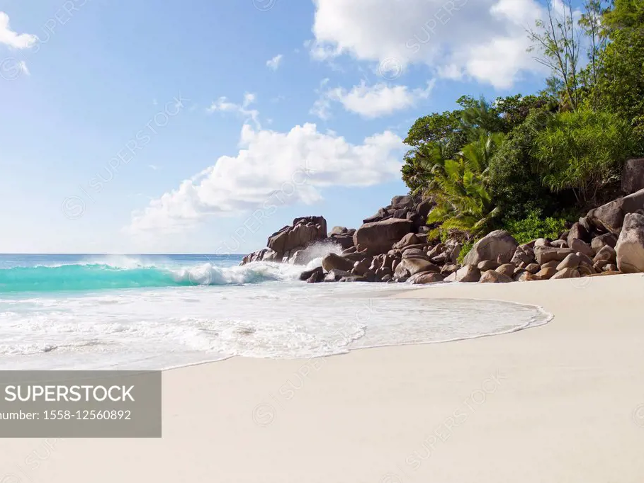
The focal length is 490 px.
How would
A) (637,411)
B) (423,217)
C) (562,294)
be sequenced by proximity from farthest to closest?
(423,217) → (562,294) → (637,411)

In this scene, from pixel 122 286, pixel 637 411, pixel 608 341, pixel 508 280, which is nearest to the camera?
pixel 637 411

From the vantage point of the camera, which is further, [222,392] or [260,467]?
[222,392]

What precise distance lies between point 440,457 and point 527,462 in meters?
0.45

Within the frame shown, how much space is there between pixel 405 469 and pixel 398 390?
1390 millimetres

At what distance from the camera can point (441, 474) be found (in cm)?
256

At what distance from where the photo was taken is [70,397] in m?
4.13

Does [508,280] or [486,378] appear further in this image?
[508,280]

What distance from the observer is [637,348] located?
5291mm

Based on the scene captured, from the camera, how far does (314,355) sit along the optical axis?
5527 mm

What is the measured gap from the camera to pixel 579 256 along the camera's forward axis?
615 inches

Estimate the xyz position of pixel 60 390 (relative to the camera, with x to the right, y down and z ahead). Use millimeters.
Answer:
(-2335, 1332, 4350)

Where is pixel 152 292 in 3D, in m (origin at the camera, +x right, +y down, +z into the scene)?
(-6.08, 1.82, 17.53)

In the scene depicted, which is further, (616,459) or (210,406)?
(210,406)

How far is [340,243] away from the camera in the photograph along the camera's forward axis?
33.1 meters

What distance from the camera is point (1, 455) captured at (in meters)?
2.98

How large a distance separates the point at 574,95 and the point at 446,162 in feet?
26.1

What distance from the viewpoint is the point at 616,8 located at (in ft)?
78.9

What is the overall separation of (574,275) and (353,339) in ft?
36.4

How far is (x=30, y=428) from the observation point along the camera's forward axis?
341cm

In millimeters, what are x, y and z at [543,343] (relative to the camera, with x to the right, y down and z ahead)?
(2600, 1204, 5790)

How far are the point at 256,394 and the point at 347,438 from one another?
3.90ft

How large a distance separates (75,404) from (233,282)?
73.4 ft
